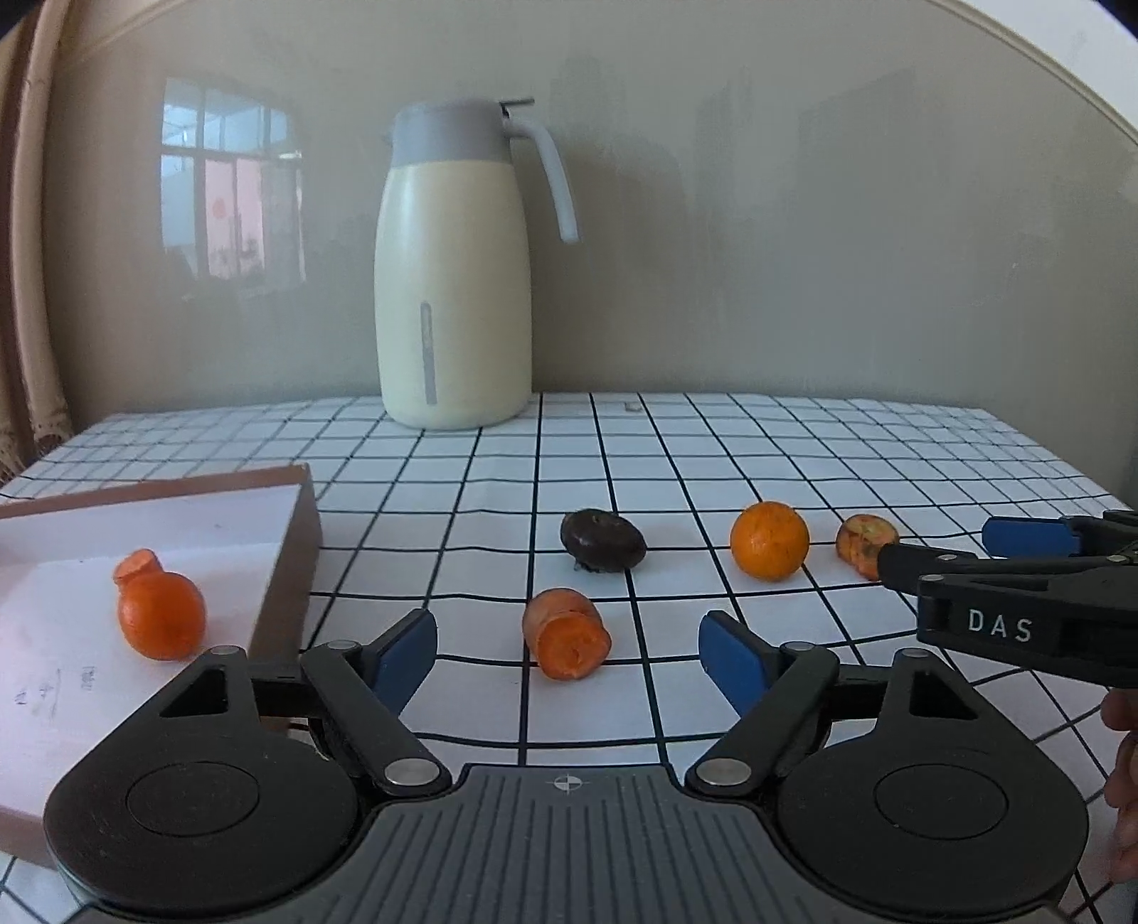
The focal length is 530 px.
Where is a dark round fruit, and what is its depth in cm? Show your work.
Position in the image: (602, 539)
Edges: (561, 538), (646, 542)
Apparent size = sqrt((646 - 561)**2 + (542 - 538)**2) = 85 px
Physical size ~ 4.1 cm
Depth = focal length * physical size / apparent size = 530 * 4.1 / 85 = 25.6 cm
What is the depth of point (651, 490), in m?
0.333
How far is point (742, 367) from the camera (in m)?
0.522
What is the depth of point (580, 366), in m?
0.518
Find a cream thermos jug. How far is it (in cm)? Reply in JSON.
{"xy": [456, 274], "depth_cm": 36.4}
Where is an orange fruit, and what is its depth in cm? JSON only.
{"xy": [161, 613], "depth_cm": 16.3}
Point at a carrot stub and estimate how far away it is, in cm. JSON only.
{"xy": [567, 633], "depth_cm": 18.4}
